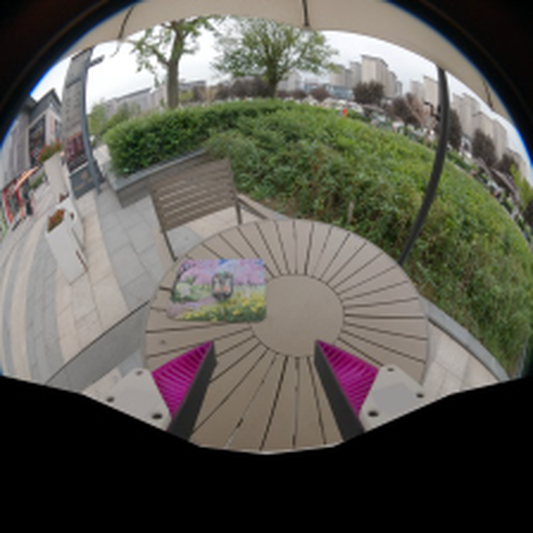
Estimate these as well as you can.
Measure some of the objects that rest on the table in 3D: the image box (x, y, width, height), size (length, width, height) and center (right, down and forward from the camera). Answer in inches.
- colorful floral placemat: [167, 259, 99, 65], [10.5, 7.9, 0.9], [-5.4, 2.2, 22.4] in

